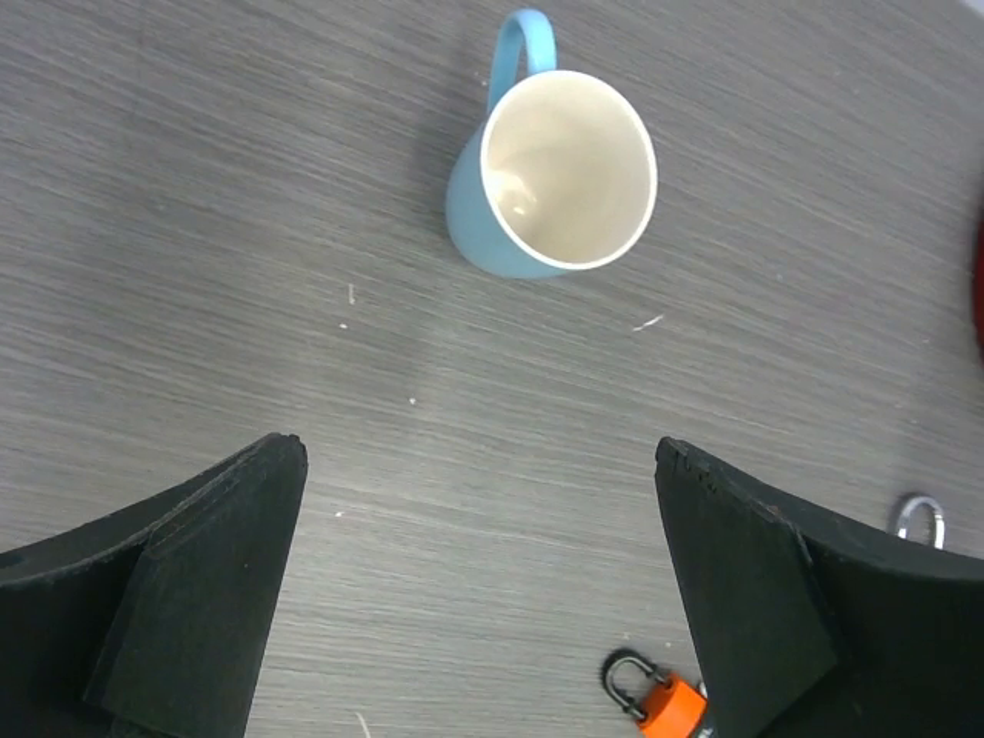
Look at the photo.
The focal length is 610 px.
Query: What's the approach distance from the fingertips to the light blue cup? I need it in millimeters. Format: JSON
Result: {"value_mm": 211}
Query: how much distance between gripper fingers and the padlock
I need it in millimeters. Format: JSON
Result: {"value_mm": 322}
Query: How far do I shift left or right to line up with the light blue cup? I need it in millimeters. Format: JSON Use signs: + is right.
Result: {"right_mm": 37}
